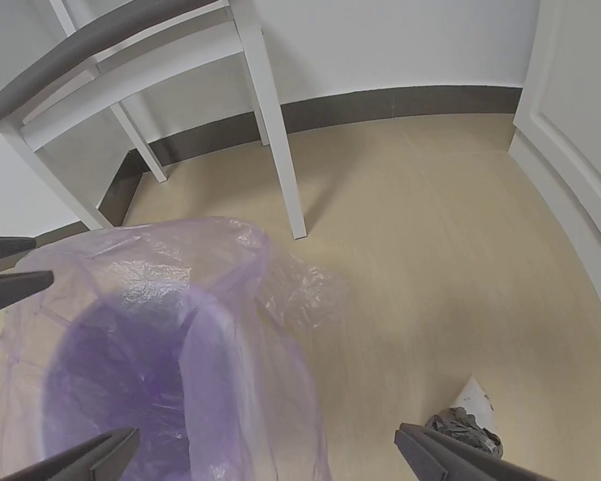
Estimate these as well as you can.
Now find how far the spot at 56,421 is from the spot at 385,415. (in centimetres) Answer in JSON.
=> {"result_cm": 40.4}
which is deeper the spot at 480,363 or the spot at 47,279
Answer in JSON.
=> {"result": "spot at 480,363"}
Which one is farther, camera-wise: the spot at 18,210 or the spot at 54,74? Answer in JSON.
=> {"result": "spot at 18,210"}
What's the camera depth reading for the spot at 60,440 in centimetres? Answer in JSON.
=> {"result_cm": 15.2}
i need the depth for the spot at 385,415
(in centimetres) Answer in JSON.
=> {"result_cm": 34.0}
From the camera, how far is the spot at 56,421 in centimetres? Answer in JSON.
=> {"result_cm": 16.3}
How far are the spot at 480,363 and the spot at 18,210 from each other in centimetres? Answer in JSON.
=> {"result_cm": 108.2}
